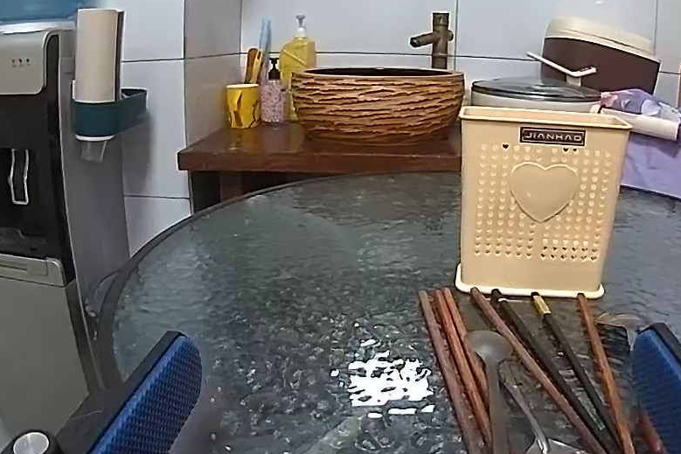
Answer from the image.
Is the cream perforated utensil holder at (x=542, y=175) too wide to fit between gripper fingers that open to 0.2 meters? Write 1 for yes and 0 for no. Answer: 0
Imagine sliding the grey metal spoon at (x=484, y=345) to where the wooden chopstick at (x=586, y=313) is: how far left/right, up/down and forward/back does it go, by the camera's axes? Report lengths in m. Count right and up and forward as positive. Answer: 0.09, 0.01, 0.05
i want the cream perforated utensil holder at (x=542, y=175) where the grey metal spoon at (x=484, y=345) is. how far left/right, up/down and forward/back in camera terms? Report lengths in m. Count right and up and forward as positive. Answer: -0.05, -0.12, -0.06
